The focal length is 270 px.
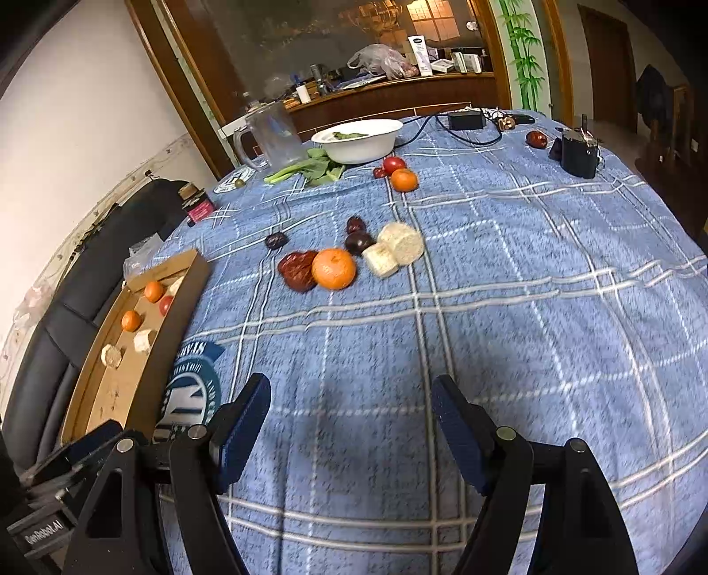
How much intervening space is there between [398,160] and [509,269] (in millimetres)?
224

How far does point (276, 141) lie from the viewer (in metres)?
0.43

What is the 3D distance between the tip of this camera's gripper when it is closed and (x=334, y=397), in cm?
4.9

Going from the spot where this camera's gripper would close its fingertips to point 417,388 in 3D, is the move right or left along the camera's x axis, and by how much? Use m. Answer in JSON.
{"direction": "right", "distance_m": 0.041}

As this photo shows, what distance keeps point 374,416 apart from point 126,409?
0.28 meters

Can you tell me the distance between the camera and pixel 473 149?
1.115 ft

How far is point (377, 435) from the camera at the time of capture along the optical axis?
146mm

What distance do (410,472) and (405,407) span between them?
0.131 feet

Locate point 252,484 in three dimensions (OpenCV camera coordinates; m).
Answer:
(-0.064, 0.118, 0.141)

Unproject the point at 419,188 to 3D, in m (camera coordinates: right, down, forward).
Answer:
(0.087, -0.144, 0.305)

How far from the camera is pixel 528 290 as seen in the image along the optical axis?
6.69 inches

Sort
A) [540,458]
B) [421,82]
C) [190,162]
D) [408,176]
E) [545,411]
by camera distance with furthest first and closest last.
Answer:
[190,162]
[421,82]
[408,176]
[545,411]
[540,458]

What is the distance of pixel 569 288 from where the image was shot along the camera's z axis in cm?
15.7

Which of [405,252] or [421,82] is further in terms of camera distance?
[421,82]

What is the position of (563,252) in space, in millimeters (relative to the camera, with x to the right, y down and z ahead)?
(183, -45, 176)

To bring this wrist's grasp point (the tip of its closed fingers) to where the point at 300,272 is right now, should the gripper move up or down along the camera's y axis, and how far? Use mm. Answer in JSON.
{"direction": "up", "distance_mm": 65}

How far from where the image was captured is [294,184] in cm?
42.4

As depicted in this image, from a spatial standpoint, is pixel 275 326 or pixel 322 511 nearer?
pixel 322 511

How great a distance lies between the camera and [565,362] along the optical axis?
0.420 ft

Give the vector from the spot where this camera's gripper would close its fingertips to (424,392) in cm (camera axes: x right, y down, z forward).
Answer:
(4.4, 1.6, 2.5)

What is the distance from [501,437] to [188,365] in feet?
0.88

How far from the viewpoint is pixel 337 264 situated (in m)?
0.22

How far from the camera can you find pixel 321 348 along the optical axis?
19.9cm

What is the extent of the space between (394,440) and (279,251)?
0.789ft

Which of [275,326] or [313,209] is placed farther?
[313,209]

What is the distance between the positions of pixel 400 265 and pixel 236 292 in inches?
7.02

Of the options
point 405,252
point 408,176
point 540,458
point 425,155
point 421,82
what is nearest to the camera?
point 540,458
